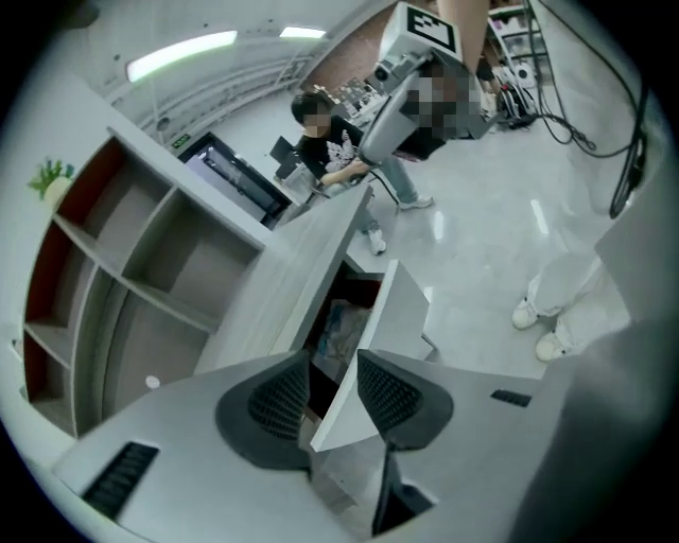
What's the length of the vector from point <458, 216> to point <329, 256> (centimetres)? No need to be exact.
118 centimetres
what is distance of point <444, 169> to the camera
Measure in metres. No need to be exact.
1.21 metres
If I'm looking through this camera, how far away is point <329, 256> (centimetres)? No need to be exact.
15 centimetres
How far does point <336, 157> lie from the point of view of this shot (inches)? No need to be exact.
38 inches
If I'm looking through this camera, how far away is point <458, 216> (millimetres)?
909 millimetres
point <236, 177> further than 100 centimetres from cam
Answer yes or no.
yes
